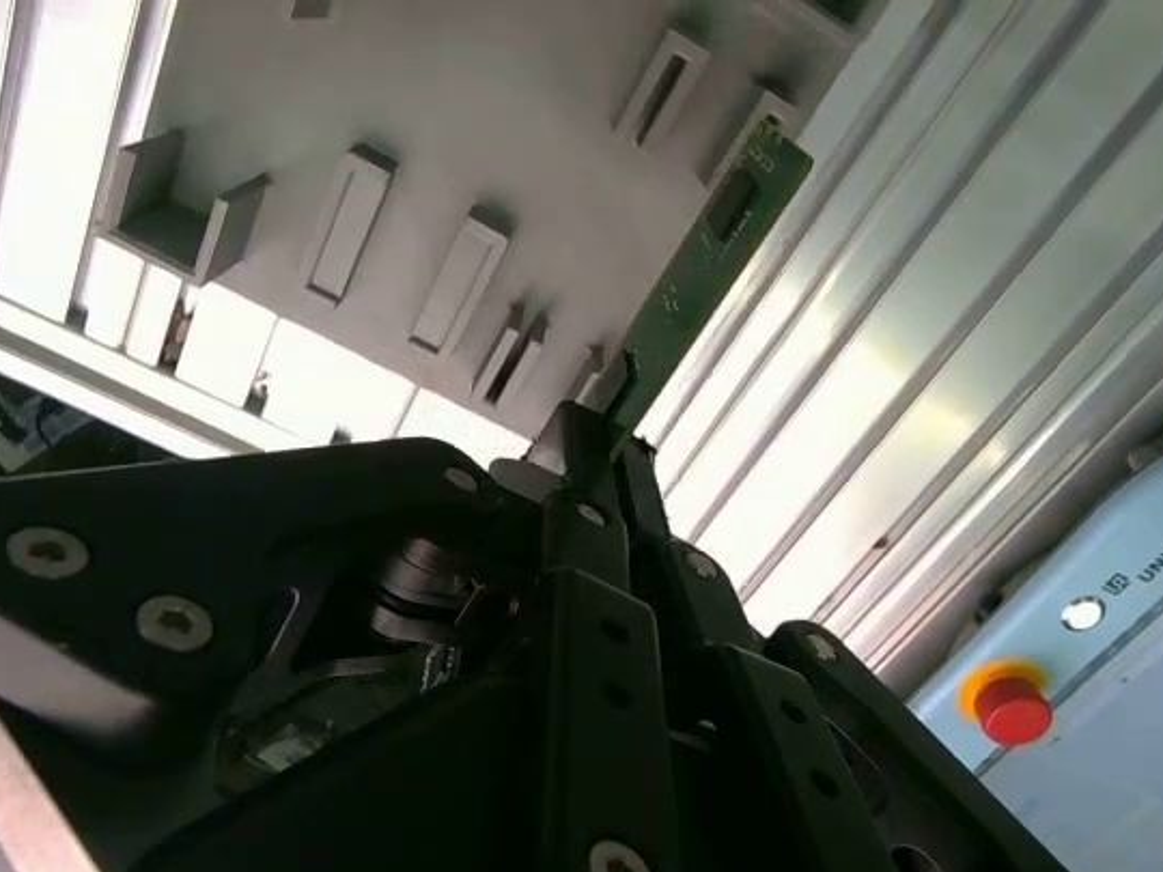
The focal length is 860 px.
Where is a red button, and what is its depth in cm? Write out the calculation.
Pixel: (1011, 709)
Opposite edges: (994, 683), (1032, 741)
Apparent size = sqrt((1032 - 994)^2 + (741 - 683)^2) = 69 px
Physical size ≈ 3.0 cm
Depth = focal length * physical size / apparent size = 860 * 3.0 / 69 = 37.4 cm
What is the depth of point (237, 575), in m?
0.08
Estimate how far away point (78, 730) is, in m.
0.07
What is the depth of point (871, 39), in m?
0.28
